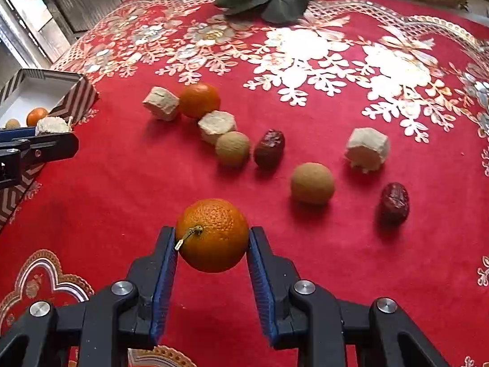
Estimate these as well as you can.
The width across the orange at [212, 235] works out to 3 cm.
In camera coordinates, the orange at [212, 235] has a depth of 11 cm.
